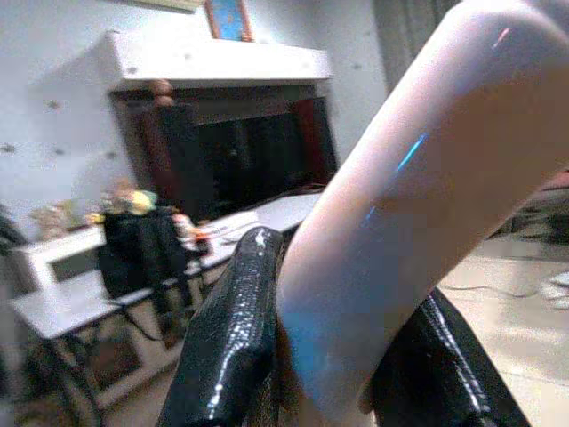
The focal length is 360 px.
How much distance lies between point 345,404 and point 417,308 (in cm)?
2.2

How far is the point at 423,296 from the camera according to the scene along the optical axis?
0.060m

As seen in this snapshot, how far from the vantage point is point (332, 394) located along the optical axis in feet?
0.210

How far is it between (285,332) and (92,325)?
104.6 cm

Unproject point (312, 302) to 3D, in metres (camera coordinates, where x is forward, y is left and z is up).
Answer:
(0.061, -0.005, -0.016)

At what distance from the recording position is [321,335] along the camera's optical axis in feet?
0.201

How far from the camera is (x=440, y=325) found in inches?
2.42

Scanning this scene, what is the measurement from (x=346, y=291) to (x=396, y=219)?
0.047ft

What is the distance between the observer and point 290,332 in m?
0.064

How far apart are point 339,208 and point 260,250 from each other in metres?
0.024

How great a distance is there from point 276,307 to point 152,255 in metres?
0.970

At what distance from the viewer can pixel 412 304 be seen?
0.198ft

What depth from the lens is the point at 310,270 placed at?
2.43 inches

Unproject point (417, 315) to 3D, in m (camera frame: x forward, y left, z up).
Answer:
(0.064, -0.024, -0.019)

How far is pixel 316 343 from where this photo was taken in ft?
0.202

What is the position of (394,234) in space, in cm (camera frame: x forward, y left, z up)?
(5.7, -1.7, -0.4)

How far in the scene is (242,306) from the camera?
0.201 feet
